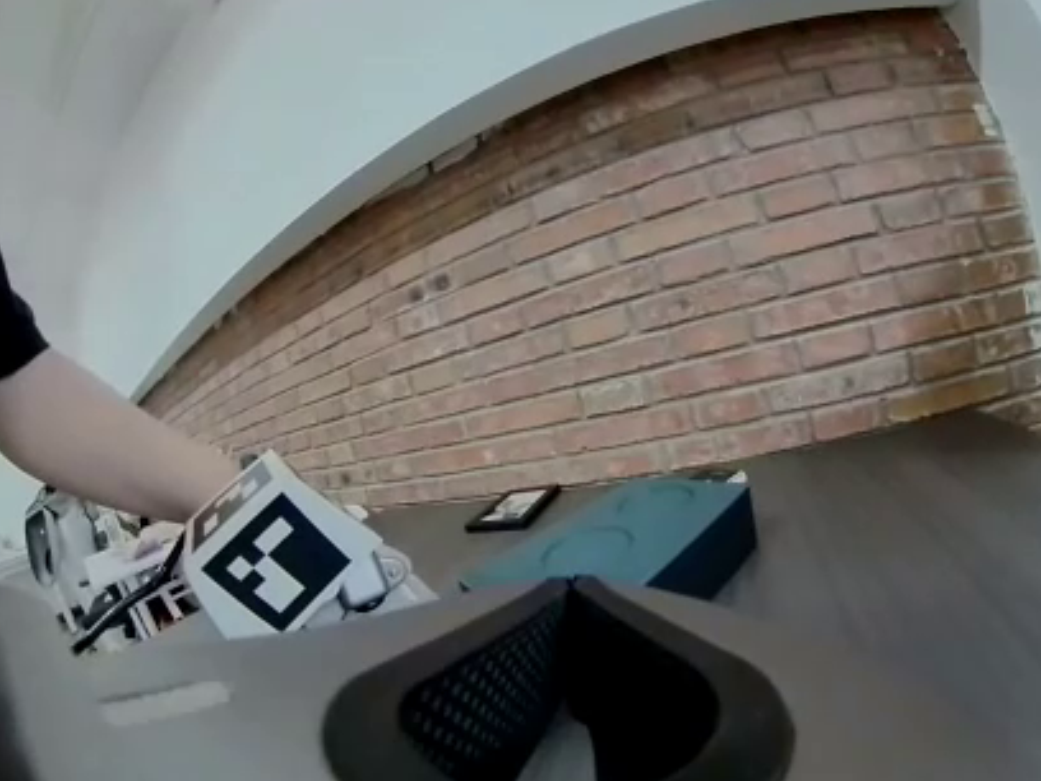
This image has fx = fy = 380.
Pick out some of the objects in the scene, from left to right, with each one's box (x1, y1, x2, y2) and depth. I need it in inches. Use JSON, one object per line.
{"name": "teal box", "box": [459, 480, 758, 600], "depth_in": 11.2}
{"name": "small black card", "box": [464, 485, 561, 533], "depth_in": 24.1}

